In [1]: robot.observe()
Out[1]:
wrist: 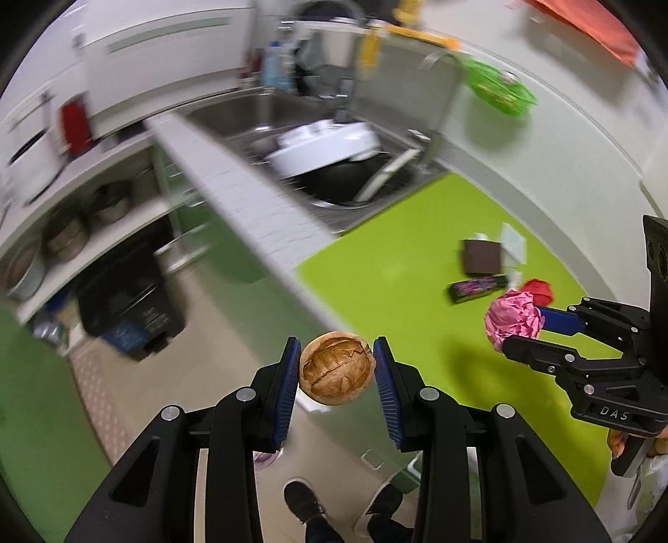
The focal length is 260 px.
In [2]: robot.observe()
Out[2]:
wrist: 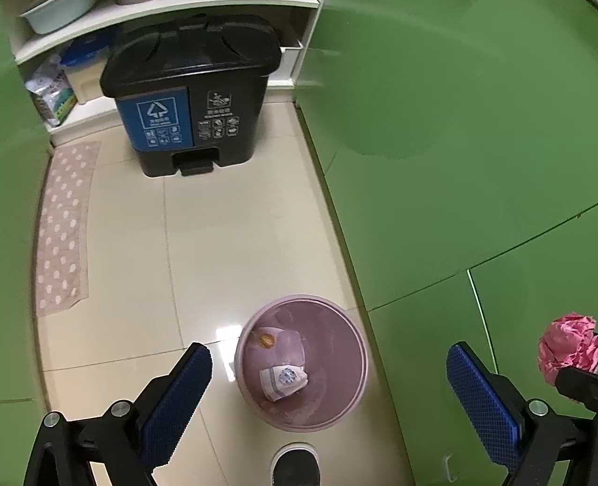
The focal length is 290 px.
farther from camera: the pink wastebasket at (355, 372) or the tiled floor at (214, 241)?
The tiled floor.

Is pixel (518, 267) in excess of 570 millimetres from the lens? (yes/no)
No.

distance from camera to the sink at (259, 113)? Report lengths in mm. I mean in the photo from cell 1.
Approx. 769 millimetres.

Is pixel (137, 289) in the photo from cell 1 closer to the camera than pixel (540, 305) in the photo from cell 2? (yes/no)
No.

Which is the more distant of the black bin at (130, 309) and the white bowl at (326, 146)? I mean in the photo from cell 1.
The black bin.

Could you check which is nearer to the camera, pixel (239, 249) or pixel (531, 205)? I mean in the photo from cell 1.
Pixel (239, 249).

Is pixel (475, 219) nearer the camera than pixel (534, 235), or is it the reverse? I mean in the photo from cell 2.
Pixel (534, 235).

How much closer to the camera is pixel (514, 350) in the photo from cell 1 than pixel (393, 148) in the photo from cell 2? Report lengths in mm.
345 millimetres.

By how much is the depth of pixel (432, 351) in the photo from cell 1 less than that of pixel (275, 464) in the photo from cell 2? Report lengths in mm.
273 millimetres.

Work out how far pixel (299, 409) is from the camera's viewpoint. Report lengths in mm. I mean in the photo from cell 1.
Approx. 930 millimetres.

